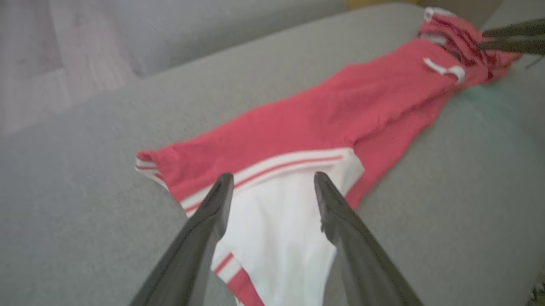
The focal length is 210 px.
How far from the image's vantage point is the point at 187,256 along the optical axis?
0.063m

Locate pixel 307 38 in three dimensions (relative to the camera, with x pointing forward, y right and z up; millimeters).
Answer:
(350, 60, 210)

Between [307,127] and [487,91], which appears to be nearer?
[307,127]

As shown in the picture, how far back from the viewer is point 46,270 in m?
0.150

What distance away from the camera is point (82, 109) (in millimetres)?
244

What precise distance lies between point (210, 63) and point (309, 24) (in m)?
0.221

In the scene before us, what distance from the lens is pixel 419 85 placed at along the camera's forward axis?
250 mm

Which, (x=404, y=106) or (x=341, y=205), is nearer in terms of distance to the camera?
(x=341, y=205)

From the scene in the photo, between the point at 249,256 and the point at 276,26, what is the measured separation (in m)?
0.513

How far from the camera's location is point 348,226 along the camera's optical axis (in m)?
0.073

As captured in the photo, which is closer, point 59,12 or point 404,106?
point 404,106

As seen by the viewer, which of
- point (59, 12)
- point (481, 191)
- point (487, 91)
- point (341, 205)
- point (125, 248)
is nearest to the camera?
point (341, 205)

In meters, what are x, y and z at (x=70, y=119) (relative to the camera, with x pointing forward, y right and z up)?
(0.233, -0.236, 0.050)

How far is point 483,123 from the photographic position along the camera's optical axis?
279 millimetres

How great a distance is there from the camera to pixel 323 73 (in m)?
0.289

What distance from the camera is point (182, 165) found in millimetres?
165

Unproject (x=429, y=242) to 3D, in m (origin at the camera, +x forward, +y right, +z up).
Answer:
(0.191, 0.149, -0.076)

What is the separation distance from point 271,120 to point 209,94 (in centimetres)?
10.8

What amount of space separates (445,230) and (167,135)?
0.299 m

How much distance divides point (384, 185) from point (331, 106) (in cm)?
9.7

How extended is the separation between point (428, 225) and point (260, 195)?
0.167 m

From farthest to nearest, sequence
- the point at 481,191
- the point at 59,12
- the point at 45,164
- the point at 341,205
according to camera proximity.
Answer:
the point at 59,12
the point at 481,191
the point at 45,164
the point at 341,205

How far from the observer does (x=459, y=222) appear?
0.205m
